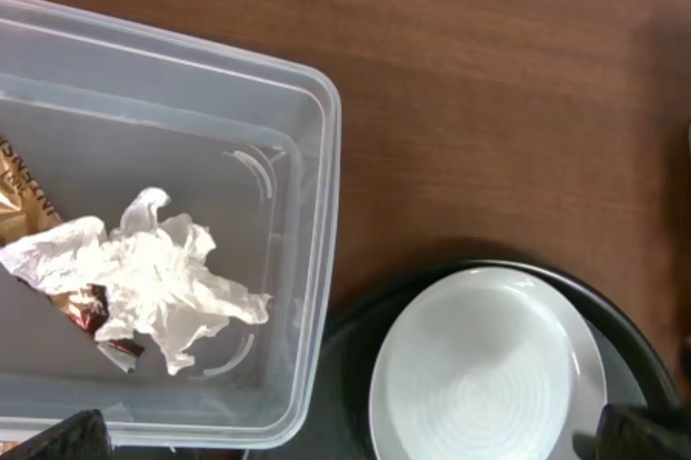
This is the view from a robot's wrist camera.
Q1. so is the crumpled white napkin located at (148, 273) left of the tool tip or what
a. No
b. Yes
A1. b.

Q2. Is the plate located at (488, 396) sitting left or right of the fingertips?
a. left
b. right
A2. b.

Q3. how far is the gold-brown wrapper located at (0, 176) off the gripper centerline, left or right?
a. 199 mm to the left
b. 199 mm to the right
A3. a.

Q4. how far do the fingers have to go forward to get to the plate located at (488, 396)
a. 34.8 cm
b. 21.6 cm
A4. b.

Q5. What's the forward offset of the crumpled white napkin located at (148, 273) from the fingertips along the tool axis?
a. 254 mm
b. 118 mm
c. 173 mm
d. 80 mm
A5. c.

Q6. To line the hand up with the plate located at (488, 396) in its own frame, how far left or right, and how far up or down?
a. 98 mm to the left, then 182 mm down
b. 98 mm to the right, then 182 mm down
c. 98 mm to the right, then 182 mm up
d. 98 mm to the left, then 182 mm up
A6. b.

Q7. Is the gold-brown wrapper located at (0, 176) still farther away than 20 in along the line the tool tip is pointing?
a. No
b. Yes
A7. a.

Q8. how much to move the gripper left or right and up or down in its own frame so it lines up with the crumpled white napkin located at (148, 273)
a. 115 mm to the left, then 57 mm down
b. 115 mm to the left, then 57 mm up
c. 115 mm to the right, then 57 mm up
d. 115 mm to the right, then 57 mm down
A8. a.

